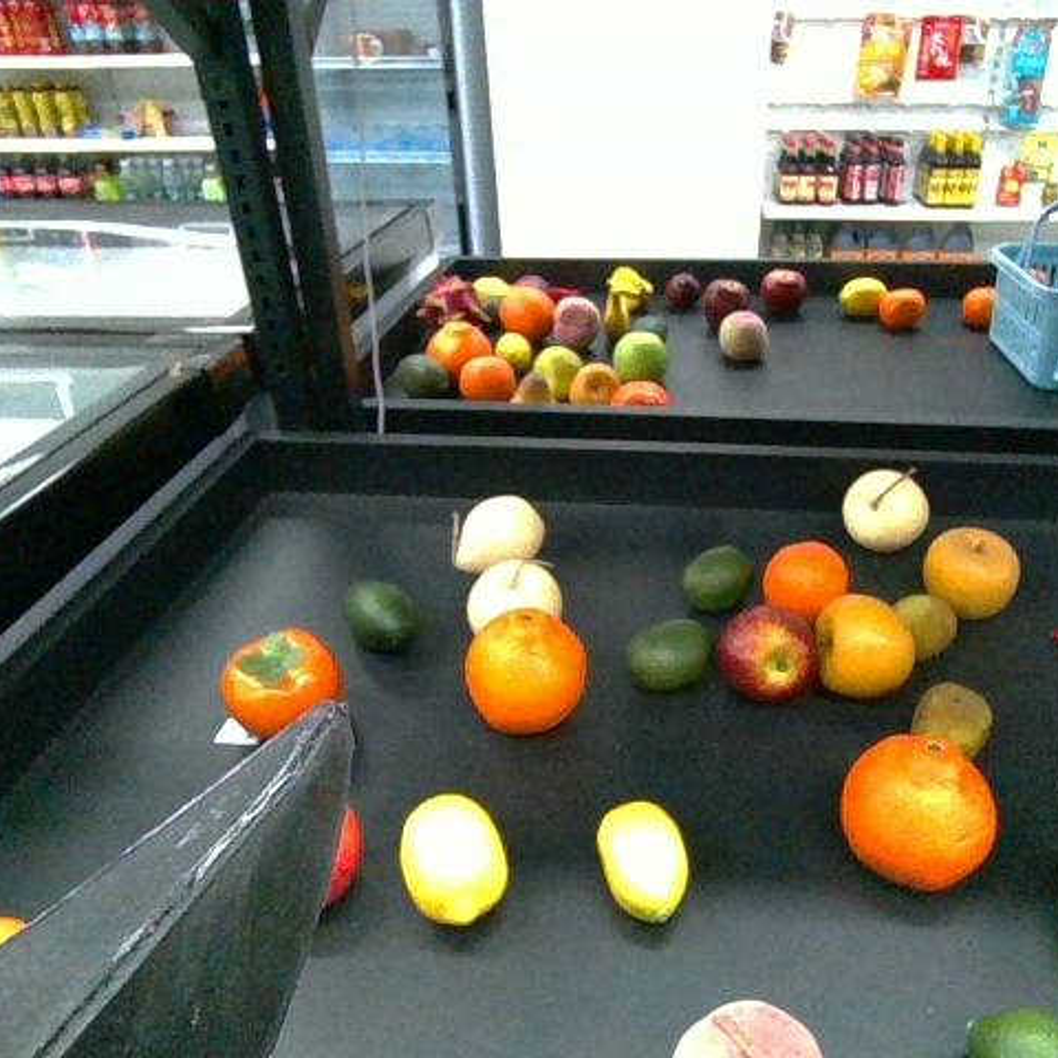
Ignore everything else; how wide is the large tangerine (cm)? Format: JSON
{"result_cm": 9.8}
How far from the orange-red persimmon at x=278, y=682 is the big orange at x=523, y=666 (cm)? Format: JSON
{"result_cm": 19.1}
Distance from the slimmer yellow fruit at x=644, y=860 to the lemon at x=455, y=856 (cm)? Format: JSON
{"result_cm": 12.0}
